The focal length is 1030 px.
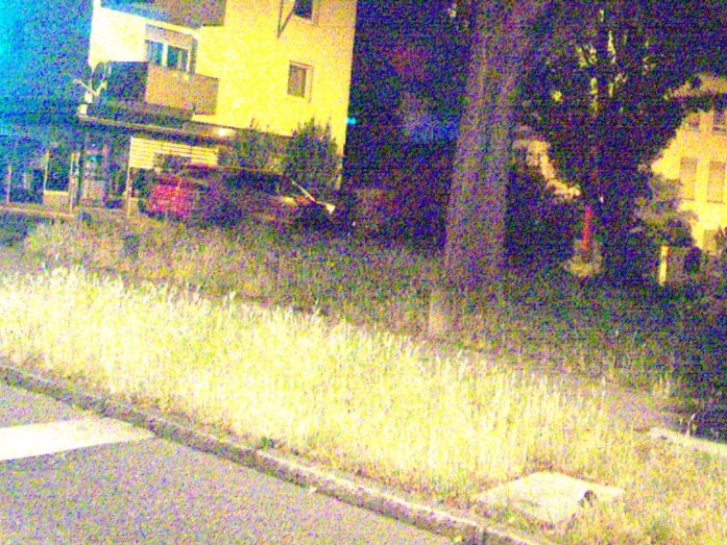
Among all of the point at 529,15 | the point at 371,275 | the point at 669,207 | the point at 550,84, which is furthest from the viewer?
the point at 669,207

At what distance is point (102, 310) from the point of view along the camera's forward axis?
7.73 m

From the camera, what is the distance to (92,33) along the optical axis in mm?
30734

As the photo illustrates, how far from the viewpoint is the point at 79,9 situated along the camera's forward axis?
31060mm

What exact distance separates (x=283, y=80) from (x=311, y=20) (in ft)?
14.8

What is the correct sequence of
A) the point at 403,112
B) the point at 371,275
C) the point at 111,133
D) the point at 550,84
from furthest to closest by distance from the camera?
the point at 403,112 > the point at 111,133 > the point at 550,84 > the point at 371,275

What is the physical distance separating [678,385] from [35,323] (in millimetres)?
5000

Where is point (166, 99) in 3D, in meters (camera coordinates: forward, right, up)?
(31.05, -5.55, 4.87)

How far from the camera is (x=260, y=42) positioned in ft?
116

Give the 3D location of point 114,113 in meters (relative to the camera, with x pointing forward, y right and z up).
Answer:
(34.26, -7.70, 4.90)

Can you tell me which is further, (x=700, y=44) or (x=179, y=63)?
(x=179, y=63)

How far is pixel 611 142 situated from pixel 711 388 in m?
13.2

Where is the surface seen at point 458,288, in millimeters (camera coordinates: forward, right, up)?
(11874, 1115, -177)

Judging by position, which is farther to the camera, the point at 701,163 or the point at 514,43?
the point at 701,163

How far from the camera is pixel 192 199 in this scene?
22.4m

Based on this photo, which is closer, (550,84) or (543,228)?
(543,228)

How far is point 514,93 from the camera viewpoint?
39.0 ft

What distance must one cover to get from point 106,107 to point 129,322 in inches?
977

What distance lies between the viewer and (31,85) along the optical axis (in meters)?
32.5

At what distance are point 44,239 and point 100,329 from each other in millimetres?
6712

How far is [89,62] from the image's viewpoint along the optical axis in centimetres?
3076

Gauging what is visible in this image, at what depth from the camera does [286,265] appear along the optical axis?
40.4ft

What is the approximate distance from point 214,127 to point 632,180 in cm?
1700
